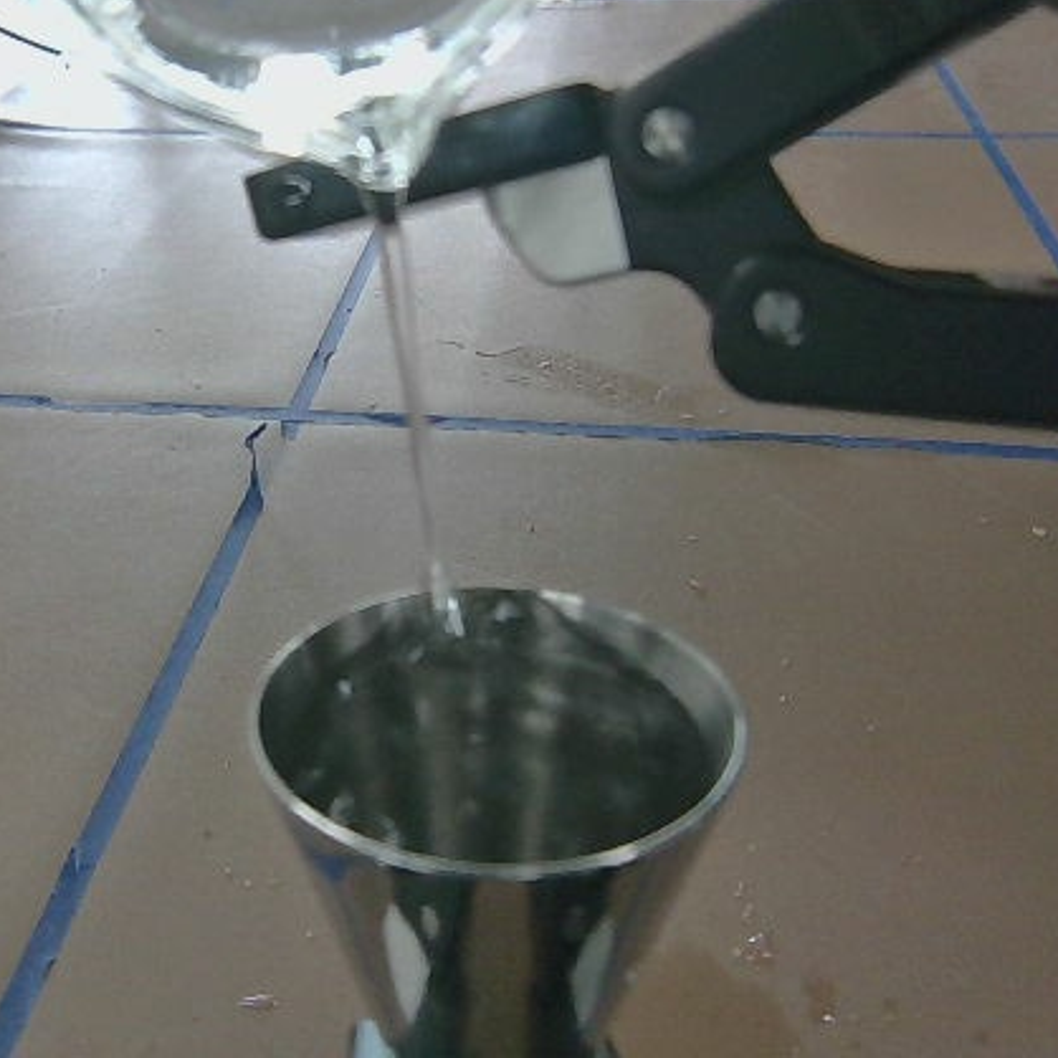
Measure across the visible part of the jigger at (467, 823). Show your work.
Actual size ≈ 4.3 cm
Opposite edges: (289, 823), (707, 823)
Apparent size = 707 - 289 = 418 px
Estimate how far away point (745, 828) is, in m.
0.365
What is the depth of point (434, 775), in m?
0.154
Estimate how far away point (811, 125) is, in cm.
10.4
